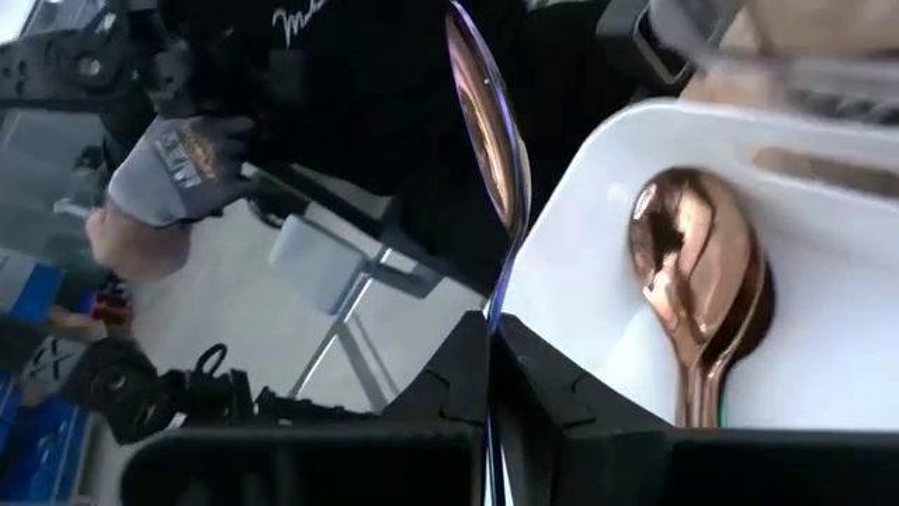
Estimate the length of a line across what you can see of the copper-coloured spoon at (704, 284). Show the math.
Physical size ≈ 7.6 cm
Endpoints: (673, 169), (728, 369)
Size in pixels = √((728 - 673)² + (369 - 169)²) = 207 px
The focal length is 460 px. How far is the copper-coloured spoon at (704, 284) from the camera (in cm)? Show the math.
Depth = focal length × physical size / size in pixels = 460 × 7.6 / 207 = 16.9 cm
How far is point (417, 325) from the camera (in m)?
1.601
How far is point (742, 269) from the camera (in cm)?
15.3
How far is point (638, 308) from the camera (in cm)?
19.2
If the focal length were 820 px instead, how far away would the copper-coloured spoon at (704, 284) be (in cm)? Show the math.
Depth = focal length × physical size / size in pixels = 820 × 7.6 / 207 = 30.1 cm
